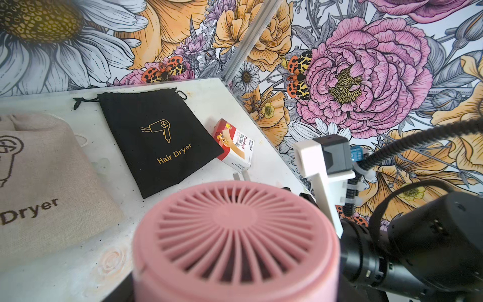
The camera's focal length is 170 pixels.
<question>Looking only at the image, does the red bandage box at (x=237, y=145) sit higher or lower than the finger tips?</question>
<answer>higher</answer>
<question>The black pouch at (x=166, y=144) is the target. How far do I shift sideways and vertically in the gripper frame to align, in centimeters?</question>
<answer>left by 17.3cm; down by 9.9cm</answer>
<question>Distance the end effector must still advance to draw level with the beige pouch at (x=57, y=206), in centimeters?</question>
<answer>approximately 10.2cm</answer>
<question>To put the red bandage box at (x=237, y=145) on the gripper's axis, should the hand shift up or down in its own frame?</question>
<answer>down</answer>
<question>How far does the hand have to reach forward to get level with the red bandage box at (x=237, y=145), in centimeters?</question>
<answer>approximately 39.6cm</answer>
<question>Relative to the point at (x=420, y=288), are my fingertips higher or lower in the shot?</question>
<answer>higher</answer>
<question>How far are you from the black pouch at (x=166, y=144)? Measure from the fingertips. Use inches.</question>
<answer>approximately 14.8in</answer>
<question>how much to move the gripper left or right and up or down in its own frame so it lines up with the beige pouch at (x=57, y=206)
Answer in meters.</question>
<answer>left by 0.234m; down by 0.079m</answer>
